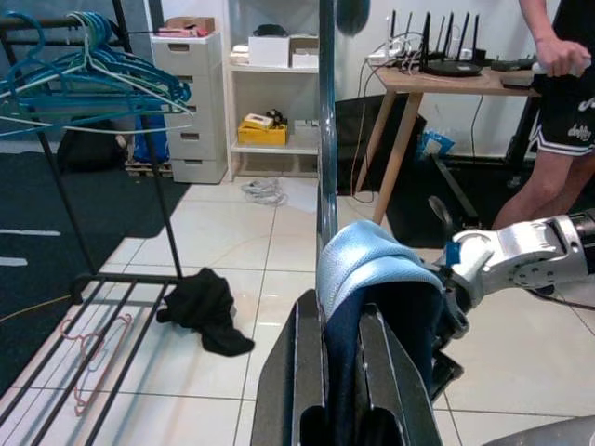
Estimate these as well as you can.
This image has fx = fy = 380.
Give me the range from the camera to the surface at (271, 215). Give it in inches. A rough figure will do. 71in.
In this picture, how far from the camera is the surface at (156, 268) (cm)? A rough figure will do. 140cm.
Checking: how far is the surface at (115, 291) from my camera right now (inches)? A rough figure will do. 50in.
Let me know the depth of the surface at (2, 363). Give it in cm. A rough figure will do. 102cm.
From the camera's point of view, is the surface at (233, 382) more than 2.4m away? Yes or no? No.
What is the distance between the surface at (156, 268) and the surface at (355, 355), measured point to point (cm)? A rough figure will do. 143cm.
